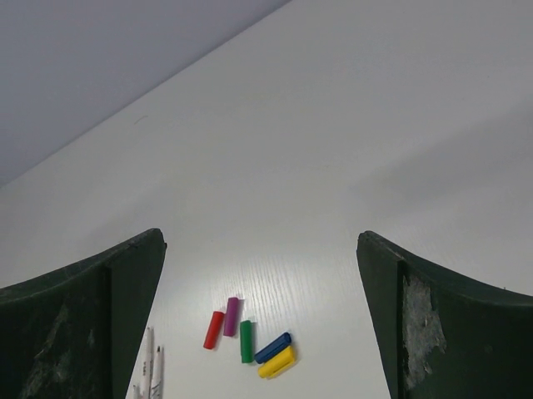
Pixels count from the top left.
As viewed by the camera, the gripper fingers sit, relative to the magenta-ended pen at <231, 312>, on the right.
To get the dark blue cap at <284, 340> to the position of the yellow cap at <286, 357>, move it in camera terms 0.001 m right, 0.013 m down and 0.009 m back.
